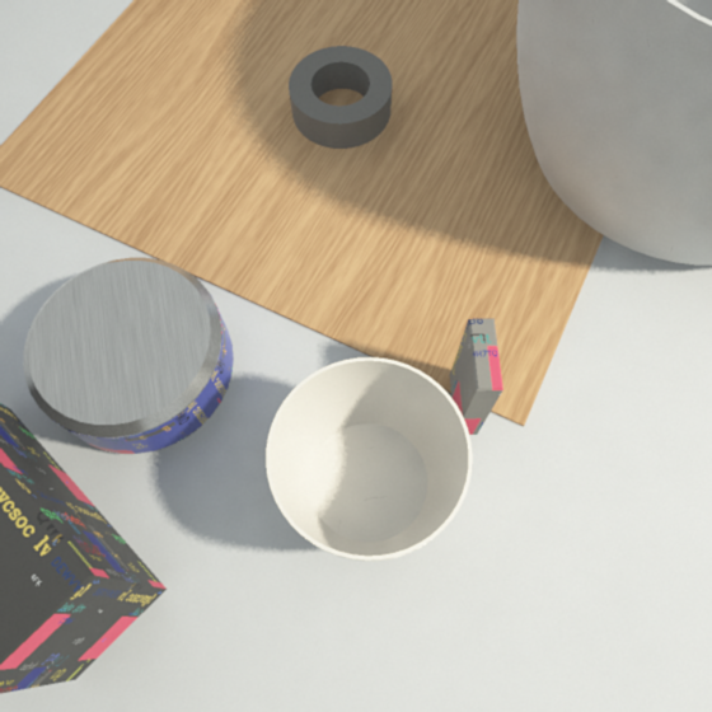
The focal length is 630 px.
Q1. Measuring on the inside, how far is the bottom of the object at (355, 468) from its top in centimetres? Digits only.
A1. 4.8

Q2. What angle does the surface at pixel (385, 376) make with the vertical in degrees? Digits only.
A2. 6

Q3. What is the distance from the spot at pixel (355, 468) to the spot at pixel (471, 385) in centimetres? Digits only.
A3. 6.6

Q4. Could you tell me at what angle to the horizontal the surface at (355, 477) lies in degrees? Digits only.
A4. 0

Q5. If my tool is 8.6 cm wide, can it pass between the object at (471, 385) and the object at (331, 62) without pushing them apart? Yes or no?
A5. yes

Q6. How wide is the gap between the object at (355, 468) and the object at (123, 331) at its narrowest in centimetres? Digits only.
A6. 4.2

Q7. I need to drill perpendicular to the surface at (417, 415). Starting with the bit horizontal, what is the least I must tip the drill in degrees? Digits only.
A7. 15

